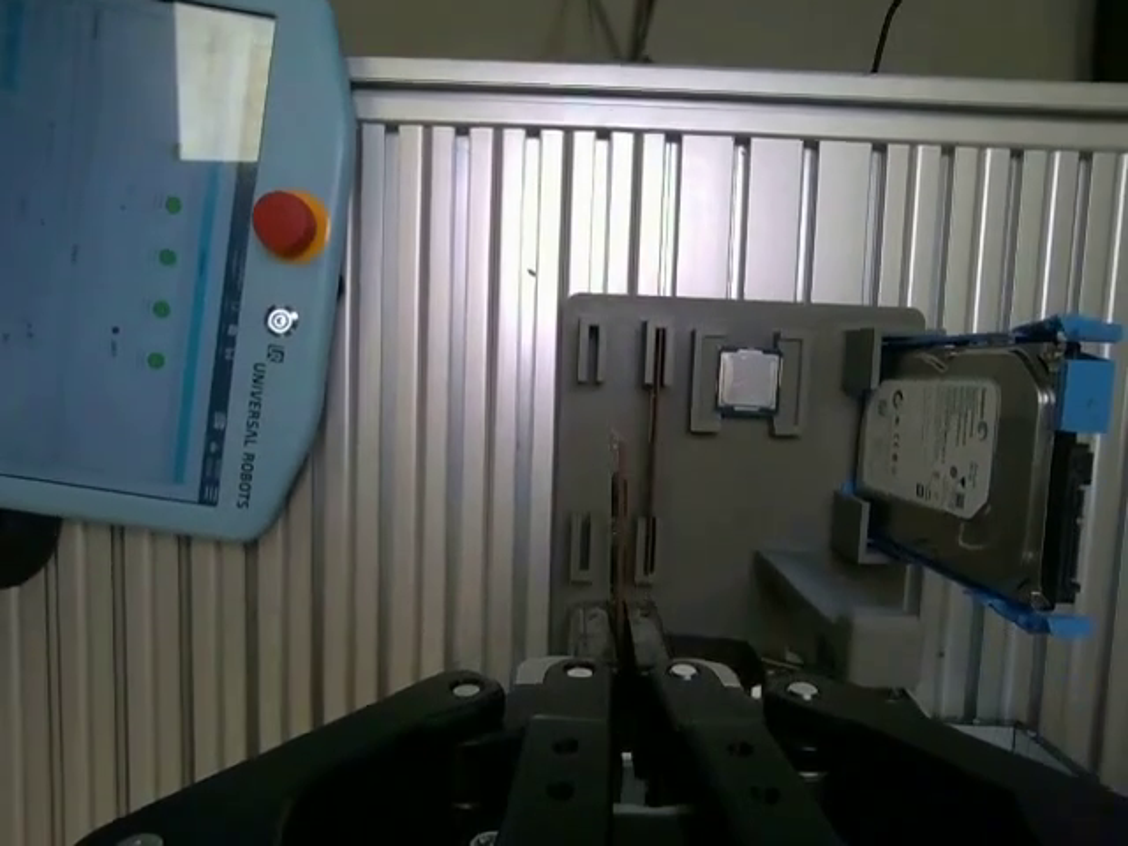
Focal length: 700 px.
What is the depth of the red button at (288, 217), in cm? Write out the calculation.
Actual size: about 2.9 cm
Edge pixels: (263, 243), (304, 202)
Size in pixels = sqrt((304 - 263)^2 + (243 - 202)^2) = 58 px
Depth = focal length * actual size / size in pixels = 700 * 2.9 / 58 = 35.0 cm
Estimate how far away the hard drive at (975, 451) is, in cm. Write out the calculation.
Actual size: about 10.2 cm
Edge pixels: (966, 582), (983, 342)
Size in pixels = sqrt((983 - 966)^2 + (582 - 342)^2) = 241 px
Depth = focal length * actual size / size in pixels = 700 * 10.2 / 241 = 29.6 cm
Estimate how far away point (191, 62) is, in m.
0.357
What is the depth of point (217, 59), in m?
0.357
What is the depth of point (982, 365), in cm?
28.7
